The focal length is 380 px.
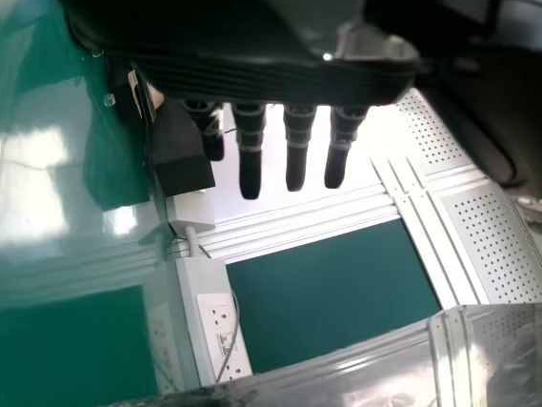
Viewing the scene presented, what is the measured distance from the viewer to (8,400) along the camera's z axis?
0.129 m

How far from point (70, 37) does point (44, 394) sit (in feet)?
1.079

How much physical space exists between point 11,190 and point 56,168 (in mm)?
75

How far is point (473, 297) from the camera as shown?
2.513 feet

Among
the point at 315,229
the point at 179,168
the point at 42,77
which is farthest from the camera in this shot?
the point at 315,229

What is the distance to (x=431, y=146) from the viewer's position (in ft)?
3.301

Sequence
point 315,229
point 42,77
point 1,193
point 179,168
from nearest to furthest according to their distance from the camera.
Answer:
point 1,193
point 42,77
point 179,168
point 315,229

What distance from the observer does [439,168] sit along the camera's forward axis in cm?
96.6

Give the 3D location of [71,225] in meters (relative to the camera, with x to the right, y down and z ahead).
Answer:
(-0.153, 0.018, 0.261)

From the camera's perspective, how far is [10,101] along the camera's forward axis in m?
0.191

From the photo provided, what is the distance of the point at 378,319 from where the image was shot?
75.0 centimetres

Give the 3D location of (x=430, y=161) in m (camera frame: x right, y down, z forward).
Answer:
(0.444, -0.114, 0.976)

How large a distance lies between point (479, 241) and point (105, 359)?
89.3 centimetres

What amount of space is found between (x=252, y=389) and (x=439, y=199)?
84.8 cm

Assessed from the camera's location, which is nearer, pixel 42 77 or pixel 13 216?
pixel 13 216

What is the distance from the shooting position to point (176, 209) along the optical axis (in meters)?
0.742

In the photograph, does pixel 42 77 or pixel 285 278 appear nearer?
pixel 42 77

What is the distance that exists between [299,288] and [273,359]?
162mm

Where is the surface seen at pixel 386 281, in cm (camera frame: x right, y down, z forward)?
(25.6, 17.5, 79.4)

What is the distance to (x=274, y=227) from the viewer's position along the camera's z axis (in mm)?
851

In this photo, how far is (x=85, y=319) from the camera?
0.243 metres

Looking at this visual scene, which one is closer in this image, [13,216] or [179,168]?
[13,216]

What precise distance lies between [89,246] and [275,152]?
0.673m
